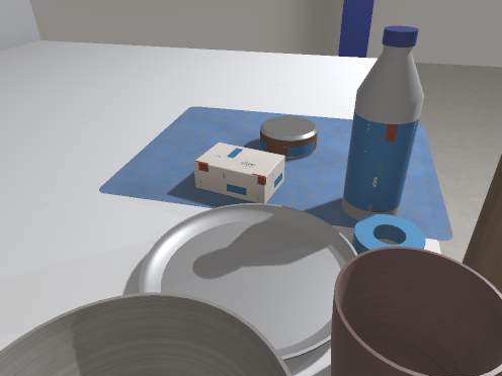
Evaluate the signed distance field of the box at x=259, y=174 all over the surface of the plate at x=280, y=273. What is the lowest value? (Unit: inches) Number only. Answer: 0.8
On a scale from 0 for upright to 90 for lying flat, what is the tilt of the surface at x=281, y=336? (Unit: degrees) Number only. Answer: 90
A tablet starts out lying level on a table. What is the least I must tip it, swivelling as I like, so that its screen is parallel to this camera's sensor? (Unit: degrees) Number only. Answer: 58
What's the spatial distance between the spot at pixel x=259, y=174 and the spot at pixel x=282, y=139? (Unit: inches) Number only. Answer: 4.5
